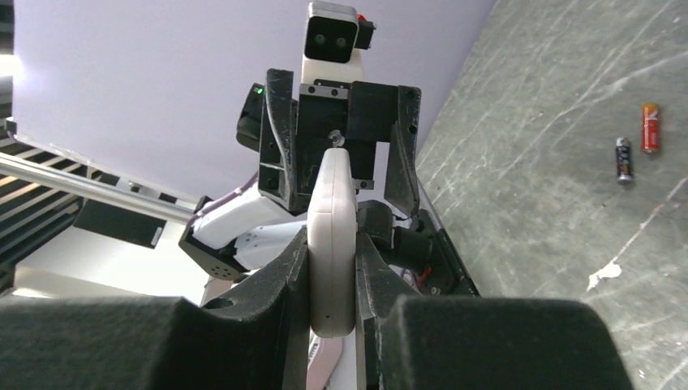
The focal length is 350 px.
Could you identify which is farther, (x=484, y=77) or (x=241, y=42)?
(x=241, y=42)

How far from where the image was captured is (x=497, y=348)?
0.031 m

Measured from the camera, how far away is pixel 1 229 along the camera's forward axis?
282.3 cm

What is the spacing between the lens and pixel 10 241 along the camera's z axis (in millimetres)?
2909

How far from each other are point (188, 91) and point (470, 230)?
61.5cm

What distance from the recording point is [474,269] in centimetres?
45.1

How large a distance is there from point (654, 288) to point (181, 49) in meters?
0.786

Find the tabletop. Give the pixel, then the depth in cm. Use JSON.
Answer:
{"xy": [552, 97], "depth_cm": 41.3}

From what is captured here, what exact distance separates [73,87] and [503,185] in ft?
2.757

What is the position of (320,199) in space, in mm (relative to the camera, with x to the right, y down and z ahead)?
(-10, 2, 122)

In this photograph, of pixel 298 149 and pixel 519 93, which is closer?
pixel 298 149

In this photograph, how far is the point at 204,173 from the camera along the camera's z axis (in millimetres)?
818

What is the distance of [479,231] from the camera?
0.468 meters

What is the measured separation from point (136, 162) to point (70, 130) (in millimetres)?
144

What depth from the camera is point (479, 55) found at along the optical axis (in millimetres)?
638

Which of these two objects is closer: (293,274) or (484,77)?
(293,274)

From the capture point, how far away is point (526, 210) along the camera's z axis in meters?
0.396

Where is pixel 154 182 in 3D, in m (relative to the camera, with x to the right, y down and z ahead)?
(-0.463, -0.026, 0.827)
